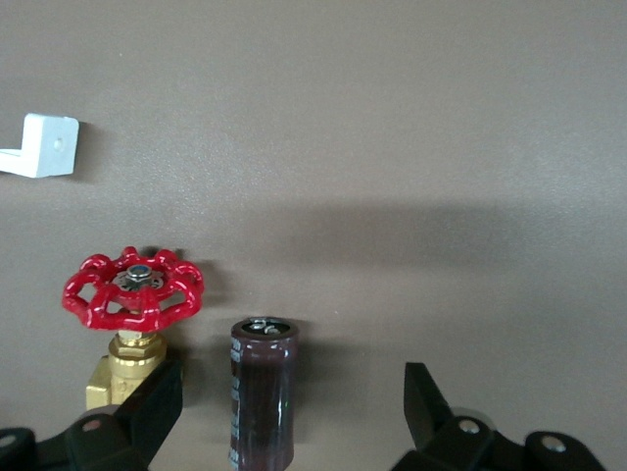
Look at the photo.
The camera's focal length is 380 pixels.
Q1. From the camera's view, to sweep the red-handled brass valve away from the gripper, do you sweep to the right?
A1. no

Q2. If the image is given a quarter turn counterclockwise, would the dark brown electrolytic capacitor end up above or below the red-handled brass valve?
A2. above

